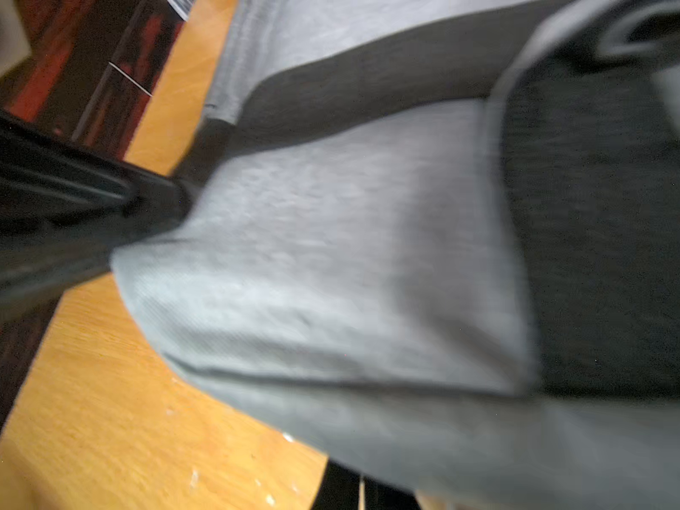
I'm checking: point (x=98, y=341) further than 190 millimeters from the camera?
Answer:
Yes
Let me check the distance from point (x=351, y=37) to point (x=185, y=94).
Answer:
336 millimeters
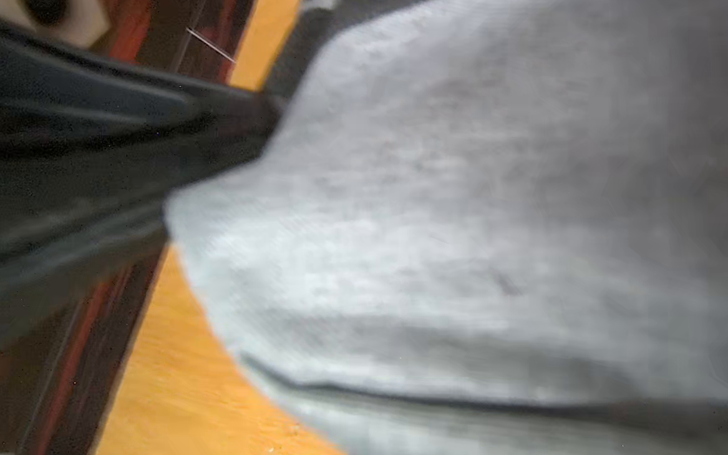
I'm checking: point (x=167, y=324) further than 200 millimeters from the camera?
Answer:
Yes
Let me check the distance from point (x=334, y=442) to point (x=394, y=178).
Answer:
40 millimeters
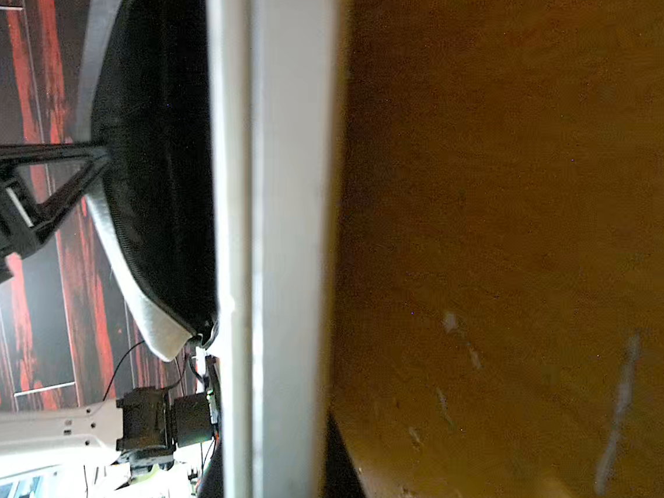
I'm checking: point (x=536, y=467) further than 200 millimeters from the camera?
Answer:
No
Let me check the distance from point (x=469, y=321) to point (x=11, y=334).
Answer:
941 millimeters
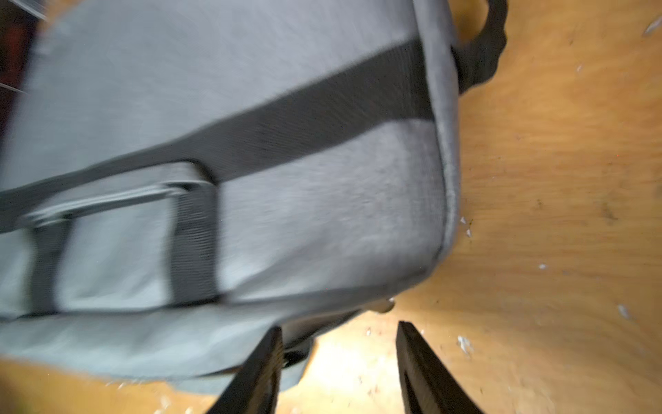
I'm checking: point (x=325, y=232) further than 49 millimeters from the camera?
Answer:
Yes
Let me check the distance from point (x=475, y=217) to point (x=433, y=55).
Answer:
89 millimeters
